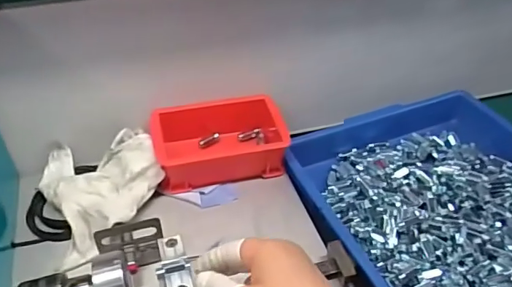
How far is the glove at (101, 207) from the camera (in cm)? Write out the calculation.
Opposite edges: (47, 201), (161, 167)
True size: about 13.0 cm
Size in the image = sqrt((161 - 47)^2 + (201 - 167)^2) = 119 px
Focal length: about 480 px
Depth = focal length * true size / size in the image = 480 * 13.0 / 119 = 52.4 cm
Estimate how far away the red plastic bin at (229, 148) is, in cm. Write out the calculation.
Opposite edges: (154, 153), (289, 131)
True size: about 16.4 cm
Size in the image = sqrt((289 - 154)^2 + (153 - 131)^2) = 137 px
Depth = focal length * true size / size in the image = 480 * 16.4 / 137 = 57.5 cm
